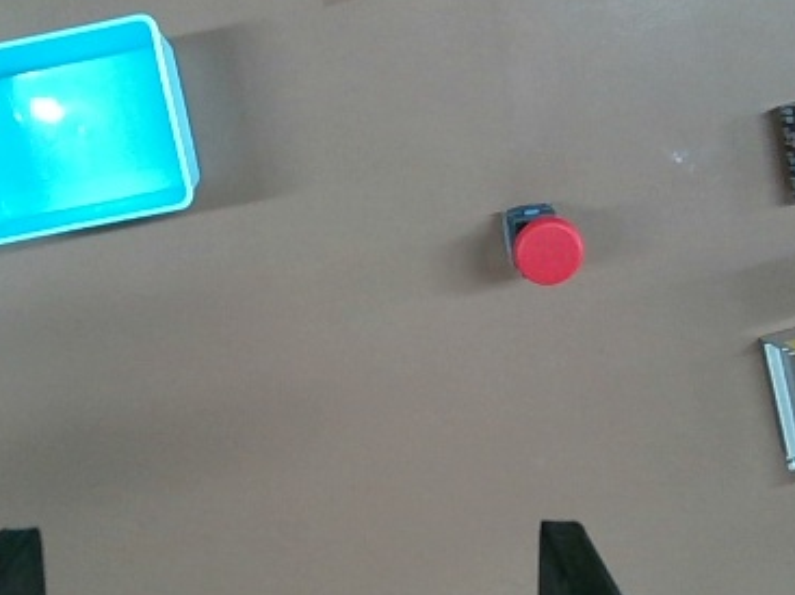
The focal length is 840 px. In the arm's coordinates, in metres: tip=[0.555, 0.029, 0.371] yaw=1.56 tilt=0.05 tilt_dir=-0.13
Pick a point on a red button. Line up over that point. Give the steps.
Red button: pixel (546, 252)
Spot straight below the gripper: (337, 241)
Gap right in the image ≈ 0.121 m
Gap up in the image ≈ 0.001 m
Image right, in the arm's axes = (cos(yaw), sin(yaw)) = (cos(1.56), sin(1.56)) = (0.011, 1.000)
Image up, in the arm's axes = (-sin(yaw), cos(yaw)) = (-1.000, 0.011)
Move = gap right × image right + gap up × image up = 0.121 × (0.011, 1.000) + 0.001 × (-1.000, 0.011) = (0.000, 0.121) m
New position = tip + move = (0.555, 0.029) + (0.000, 0.121) = (0.555, 0.150) m
Distance to move = √(0.000² + 0.121²) = 0.121 m
Lined up to begin with (within 0.02 m)? 0.121 ≥ 0.02, so no
